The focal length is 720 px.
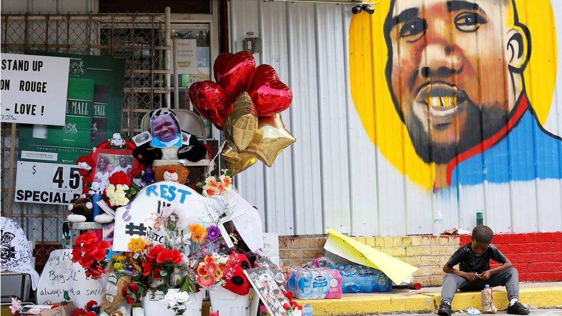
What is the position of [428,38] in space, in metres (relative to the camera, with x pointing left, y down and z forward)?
(-1.70, -1.39, 8.33)

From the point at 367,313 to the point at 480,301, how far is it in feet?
3.87

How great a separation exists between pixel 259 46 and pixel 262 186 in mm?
1556

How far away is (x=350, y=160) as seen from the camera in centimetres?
809

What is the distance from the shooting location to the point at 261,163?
798 cm

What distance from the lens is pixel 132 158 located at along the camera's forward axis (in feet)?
24.0

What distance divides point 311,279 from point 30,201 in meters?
3.17

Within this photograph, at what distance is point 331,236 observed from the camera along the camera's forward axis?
25.3 feet

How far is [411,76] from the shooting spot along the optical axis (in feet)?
27.2

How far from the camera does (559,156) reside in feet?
27.9

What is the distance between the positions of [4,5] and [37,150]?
162cm

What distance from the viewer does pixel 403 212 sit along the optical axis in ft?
26.8

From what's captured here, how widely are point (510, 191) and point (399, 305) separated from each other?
2.32 m

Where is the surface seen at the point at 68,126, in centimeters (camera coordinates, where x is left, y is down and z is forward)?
(232, -35, 787)

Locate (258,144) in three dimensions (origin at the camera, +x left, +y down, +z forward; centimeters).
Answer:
(20, -12, 647)

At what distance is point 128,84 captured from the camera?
8.02 m

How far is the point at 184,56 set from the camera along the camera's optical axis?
8.22 metres

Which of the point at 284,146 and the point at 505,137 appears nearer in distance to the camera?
the point at 284,146

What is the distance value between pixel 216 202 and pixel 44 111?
263 centimetres

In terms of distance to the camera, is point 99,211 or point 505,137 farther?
point 505,137

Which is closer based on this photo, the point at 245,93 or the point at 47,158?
the point at 245,93
